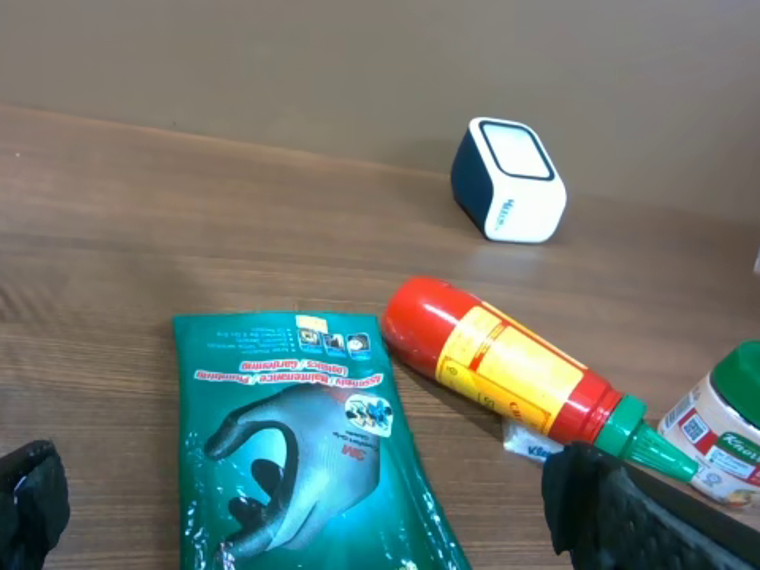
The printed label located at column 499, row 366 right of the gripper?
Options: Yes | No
Yes
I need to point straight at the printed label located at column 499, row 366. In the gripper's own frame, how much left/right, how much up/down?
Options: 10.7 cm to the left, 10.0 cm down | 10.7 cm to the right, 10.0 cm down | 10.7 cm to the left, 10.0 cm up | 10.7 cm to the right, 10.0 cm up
10.7 cm to the right, 10.0 cm down
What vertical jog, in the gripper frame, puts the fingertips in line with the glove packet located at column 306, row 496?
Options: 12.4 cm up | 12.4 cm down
12.4 cm down
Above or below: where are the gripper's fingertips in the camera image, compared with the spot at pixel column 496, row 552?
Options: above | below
above
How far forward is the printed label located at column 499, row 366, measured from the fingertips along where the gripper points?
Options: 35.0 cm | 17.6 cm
17.6 cm
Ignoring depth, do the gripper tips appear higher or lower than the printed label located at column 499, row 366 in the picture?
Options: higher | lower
lower
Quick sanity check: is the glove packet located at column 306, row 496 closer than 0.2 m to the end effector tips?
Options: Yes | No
Yes
